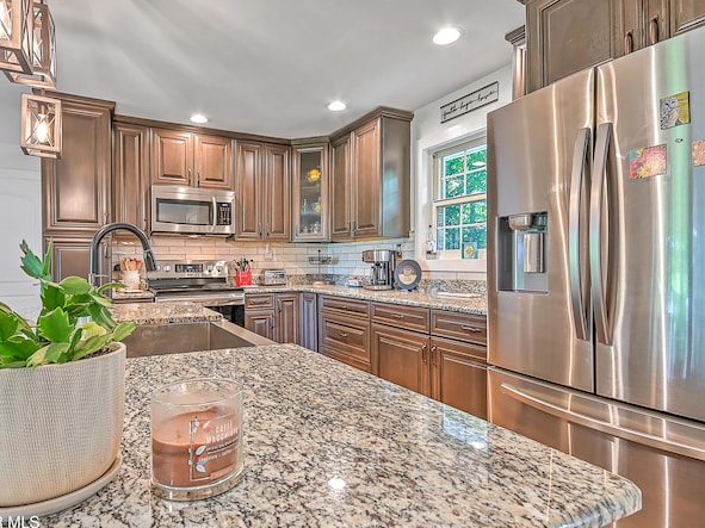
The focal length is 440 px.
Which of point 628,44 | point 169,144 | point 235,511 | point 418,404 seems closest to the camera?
point 235,511

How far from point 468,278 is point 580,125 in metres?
1.69

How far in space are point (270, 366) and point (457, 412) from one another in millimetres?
496

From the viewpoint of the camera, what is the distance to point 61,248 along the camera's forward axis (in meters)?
3.44

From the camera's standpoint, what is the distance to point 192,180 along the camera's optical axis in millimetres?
4080

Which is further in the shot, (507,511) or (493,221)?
(493,221)

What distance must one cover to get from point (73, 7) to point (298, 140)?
249cm

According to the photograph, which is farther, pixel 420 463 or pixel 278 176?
pixel 278 176

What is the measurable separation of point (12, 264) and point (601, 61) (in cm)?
472

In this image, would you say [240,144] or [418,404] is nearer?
[418,404]

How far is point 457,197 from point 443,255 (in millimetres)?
467

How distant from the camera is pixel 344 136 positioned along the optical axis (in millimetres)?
4178

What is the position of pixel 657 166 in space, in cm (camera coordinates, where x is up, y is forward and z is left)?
(30, 136, -94)

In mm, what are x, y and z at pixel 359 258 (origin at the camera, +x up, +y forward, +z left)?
(60, 4426, -71)

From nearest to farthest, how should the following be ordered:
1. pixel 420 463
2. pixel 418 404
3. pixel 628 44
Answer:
pixel 420 463
pixel 418 404
pixel 628 44

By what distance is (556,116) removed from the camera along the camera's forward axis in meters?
1.67

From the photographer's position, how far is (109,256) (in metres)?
3.47

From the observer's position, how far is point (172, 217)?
3.95 metres

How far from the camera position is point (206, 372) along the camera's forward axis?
3.34 feet

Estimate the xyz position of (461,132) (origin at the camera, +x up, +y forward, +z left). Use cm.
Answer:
(97, 325, -80)

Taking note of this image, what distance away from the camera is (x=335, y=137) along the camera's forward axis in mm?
4311

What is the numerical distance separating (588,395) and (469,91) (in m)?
2.36

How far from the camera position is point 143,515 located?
433 millimetres
